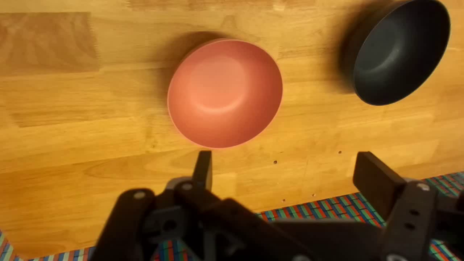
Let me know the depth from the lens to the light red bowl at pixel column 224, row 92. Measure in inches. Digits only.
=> 17.3
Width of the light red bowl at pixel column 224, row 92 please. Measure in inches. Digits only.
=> 6.5
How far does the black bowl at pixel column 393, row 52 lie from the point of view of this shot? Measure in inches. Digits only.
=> 19.1
